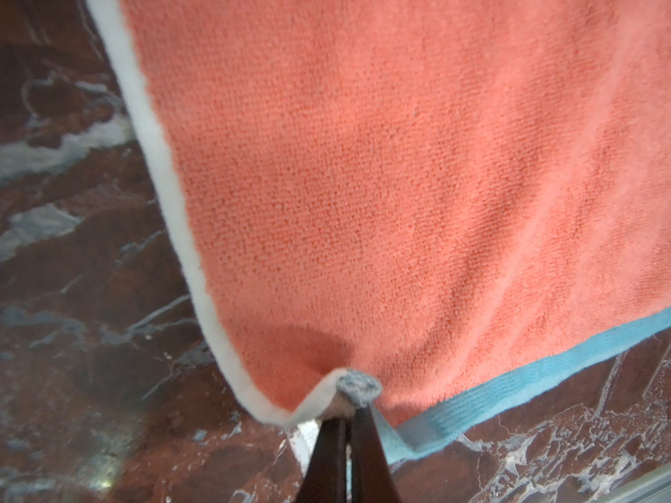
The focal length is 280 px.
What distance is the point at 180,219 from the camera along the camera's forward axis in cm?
8.2

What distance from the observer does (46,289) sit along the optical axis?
0.082 metres

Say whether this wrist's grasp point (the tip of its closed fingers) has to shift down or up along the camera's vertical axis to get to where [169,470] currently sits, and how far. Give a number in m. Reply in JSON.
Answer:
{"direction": "down", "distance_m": 0.022}

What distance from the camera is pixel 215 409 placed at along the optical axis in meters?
0.102

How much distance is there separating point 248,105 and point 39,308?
77 millimetres

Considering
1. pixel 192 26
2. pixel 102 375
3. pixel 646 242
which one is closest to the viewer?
pixel 192 26

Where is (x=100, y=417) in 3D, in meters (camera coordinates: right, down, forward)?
(-0.074, 0.049, 0.094)

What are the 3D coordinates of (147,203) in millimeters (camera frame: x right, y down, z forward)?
(-52, -12, 81)

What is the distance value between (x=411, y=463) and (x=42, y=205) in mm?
162

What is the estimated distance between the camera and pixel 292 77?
0.076 m

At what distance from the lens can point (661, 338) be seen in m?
0.154

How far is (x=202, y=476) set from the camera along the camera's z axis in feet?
0.353

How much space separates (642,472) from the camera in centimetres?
18.8

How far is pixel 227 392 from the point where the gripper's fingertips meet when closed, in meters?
0.042

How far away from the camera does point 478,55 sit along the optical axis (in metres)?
0.082

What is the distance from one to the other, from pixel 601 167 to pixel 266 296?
0.129 metres

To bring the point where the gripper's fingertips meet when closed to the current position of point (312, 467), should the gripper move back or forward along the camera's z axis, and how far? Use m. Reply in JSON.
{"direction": "back", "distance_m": 0.028}

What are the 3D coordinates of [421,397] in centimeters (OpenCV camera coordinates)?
(3.5, 5.5, 11.3)

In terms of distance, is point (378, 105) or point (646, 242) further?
point (646, 242)

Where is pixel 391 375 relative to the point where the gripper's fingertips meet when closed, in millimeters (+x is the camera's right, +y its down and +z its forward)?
(17, -7, 11)

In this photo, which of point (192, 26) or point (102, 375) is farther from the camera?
point (102, 375)

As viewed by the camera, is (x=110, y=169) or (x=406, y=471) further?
(x=406, y=471)

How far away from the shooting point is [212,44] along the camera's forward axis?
72 mm

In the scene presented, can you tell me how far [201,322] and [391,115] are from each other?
8.2cm

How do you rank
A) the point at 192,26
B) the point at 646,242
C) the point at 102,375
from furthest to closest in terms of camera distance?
the point at 646,242, the point at 102,375, the point at 192,26

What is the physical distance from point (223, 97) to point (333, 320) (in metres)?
0.069
